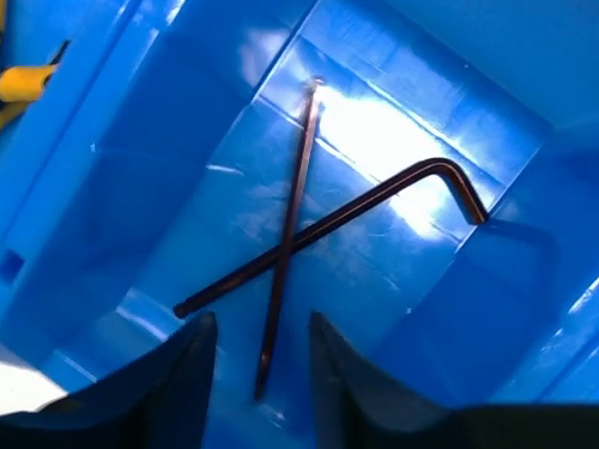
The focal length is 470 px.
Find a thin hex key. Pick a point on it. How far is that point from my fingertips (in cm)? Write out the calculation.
Where the fingertips would meet: at (261, 324), depth ≈ 14.9 cm
Thin hex key: at (312, 114), depth ≈ 22.2 cm
Forward = object depth - fingertip depth = 22.2 - 14.9 = 7.3 cm
Right of the fingertips ≈ 2.1 cm
Down from the fingertips ≈ -9.1 cm
Total distance = sqrt(forward^2 + right^2 + down^2) = sqrt(7.3^2 + 2.1^2 + (-9.1)^2) = 11.9 cm
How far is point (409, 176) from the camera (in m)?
0.221
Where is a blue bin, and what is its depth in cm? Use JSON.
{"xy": [139, 183], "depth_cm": 17.3}
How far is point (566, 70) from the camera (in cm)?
16.5
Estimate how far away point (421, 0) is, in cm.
18.8
